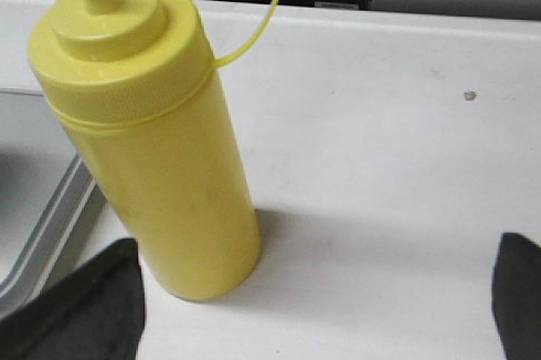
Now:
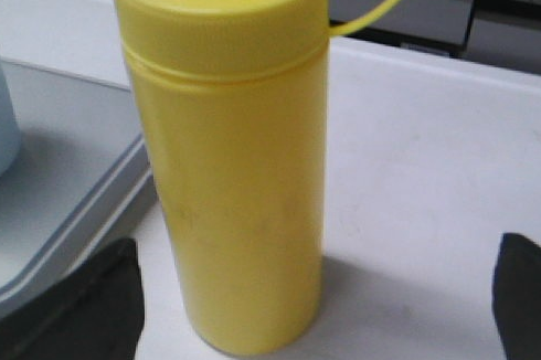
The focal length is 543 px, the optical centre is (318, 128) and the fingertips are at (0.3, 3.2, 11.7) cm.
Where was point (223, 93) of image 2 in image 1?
[138, 131]
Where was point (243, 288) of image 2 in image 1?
[189, 255]
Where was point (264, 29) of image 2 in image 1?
[157, 83]
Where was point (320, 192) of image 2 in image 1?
[237, 174]
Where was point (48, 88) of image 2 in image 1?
out of view
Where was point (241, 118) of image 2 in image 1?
[157, 144]
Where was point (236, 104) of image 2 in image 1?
[151, 135]
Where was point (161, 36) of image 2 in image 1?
[80, 104]
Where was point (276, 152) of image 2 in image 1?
[190, 161]
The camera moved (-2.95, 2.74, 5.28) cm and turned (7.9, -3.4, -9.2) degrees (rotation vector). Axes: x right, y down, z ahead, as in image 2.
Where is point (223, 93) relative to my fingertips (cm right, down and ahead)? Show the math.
Same point in image 1: (138, 131)
Lens distortion: small
Corrected for the turn = (138, 131) rotated by (-7.9, 3.4, 9.2) degrees = (168, 179)
Shift in y = 179 − 93 = 86 px
Pixels from centre = 179 − 128 = 51 px
Depth = (focal length × move down − pixels from centre × move ahead) / shift = (543 × 2.74 − 51 × 5.28) / 86 = (1487.82 − 269.28) / 86 = 1218.54 / 86 = 14.2 cm
Right of the camera = (x − centre x) × depth / focal length = (223 − 318) × 14.2 / 543 = -2.5 cm
Down from the camera = (y − centre y) × depth / focal length = (93 − 128) × 14.2 / 543 = -0.9 cm
From the fingertips = (right, down, depth) − fingertips = (-2.5, -0.9, 14.2) − (0.3, 3.2, 11.7) = (-2.8, -4.1, 2.5) cm
Between the fingers? no
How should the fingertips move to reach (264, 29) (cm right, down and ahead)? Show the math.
Same point in image 1: (157, 83)
Lens distortion: small
Corrected for the turn = (157, 83) rotated by (-7.9, 3.4, 9.2) degrees = (195, 136)
Shift in y = 136 − 29 = 107 px
Pixels from centre = 136 − 128 = 8 px
Depth = (focal length × move down − pixels from centre × move ahead) / shift = (543 × 2.74 − 8 × 5.28) / 107 = (1487.82 − 42.24) / 107 = 1445.58 / 107 = 13.5 cm
Right of the camera = (x − centre x) × depth / focal length = (264 − 318) × 13.5 / 543 = -1.3 cm
Down from the camera = (y − centre y) × depth / focal length = (29 − 128) × 13.5 / 543 = -2.5 cm
From the fingertips = (right, down, depth) − fingertips = (-1.3, -2.5, 13.5) − (0.3, 3.2, 11.7) = (-1.6, -5.7, 1.8) cm
Between the fingers? no
